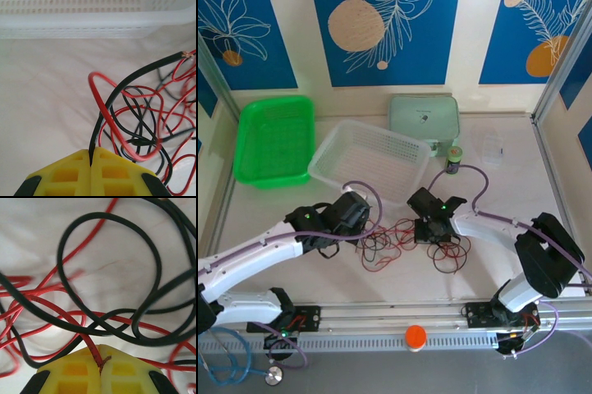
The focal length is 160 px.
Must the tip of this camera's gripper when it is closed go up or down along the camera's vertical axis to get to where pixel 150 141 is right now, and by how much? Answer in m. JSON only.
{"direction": "down", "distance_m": 0.027}

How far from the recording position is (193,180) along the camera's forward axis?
0.227m

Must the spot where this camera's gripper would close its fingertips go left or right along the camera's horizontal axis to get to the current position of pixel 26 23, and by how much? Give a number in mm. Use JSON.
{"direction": "left", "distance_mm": 65}

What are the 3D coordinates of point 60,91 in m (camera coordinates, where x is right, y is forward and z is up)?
(-0.059, 0.247, 0.011)

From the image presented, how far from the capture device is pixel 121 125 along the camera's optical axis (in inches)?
9.24

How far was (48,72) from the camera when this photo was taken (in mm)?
251

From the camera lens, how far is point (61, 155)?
23.4 cm

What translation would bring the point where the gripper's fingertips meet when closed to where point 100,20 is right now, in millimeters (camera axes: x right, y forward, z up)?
(6, 55, 107)

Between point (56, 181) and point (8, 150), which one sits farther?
point (8, 150)

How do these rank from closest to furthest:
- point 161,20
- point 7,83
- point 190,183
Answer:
point 161,20 → point 190,183 → point 7,83

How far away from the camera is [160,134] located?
0.234m

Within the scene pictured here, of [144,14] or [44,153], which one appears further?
[44,153]

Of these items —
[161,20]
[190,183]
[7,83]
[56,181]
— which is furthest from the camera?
[7,83]

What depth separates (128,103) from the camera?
0.786ft

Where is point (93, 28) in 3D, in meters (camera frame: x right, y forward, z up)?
(-0.006, 0.199, 0.086)

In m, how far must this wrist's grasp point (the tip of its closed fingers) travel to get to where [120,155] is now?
0.150

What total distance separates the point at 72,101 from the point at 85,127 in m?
0.043

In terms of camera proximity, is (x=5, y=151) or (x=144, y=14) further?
(x=5, y=151)

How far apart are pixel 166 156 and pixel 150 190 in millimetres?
197

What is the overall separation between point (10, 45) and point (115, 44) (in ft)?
0.569

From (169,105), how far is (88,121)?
121 mm

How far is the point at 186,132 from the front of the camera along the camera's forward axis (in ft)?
0.769

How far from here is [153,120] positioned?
0.237 m

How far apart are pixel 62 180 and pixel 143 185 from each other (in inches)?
1.41

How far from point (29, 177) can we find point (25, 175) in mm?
206

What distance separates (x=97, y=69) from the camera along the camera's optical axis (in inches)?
9.86

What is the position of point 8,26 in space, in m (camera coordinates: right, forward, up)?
(-0.091, 0.157, 0.073)
